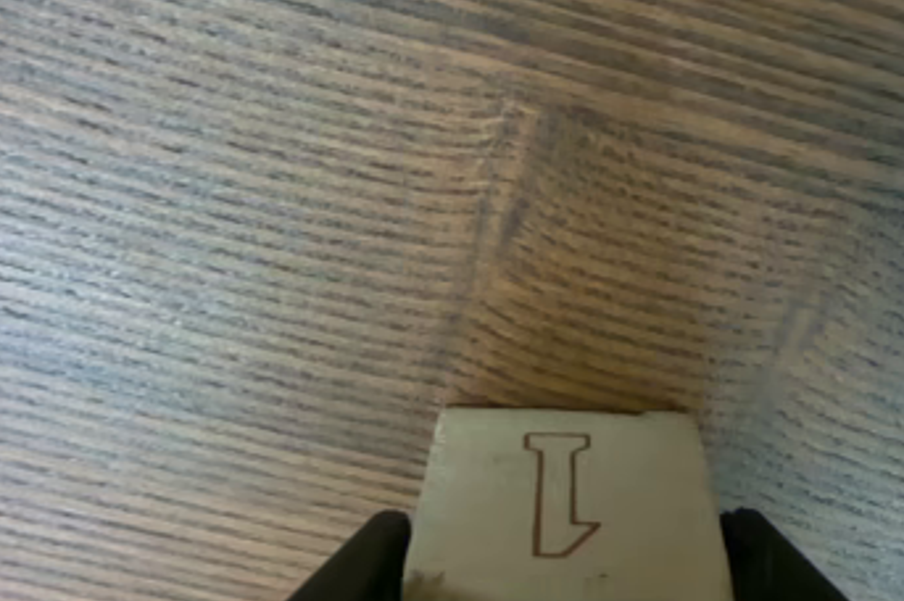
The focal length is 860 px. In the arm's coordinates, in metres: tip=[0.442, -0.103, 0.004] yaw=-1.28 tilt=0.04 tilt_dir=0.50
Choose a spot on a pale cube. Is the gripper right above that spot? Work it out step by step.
Pale cube: at (570, 541)
Going straight down, the gripper lands at: (567, 555)
Offset right in the picture: about 0.001 m
Offset up in the picture: about 0.009 m
Picture right, in the arm's axes = (cos(yaw), sin(yaw)) = (cos(-1.28), sin(-1.28)) = (0.287, -0.958)
Picture up, in the arm's axes = (-sin(yaw), cos(yaw)) = (0.958, 0.287)
Move = offset right * picture right + offset up * picture up = 0.001 * (0.287, -0.958) + 0.009 * (0.958, 0.287) = (0.009, 0.002) m
Goal = tip + move = (0.442, -0.103) + (0.009, 0.002) = (0.451, -0.101) m
Length of the move = sqrt(0.009^2 + 0.002^2) = 0.009 m
Lined up (within 0.02 m)? 0.009 < 0.02, so yes
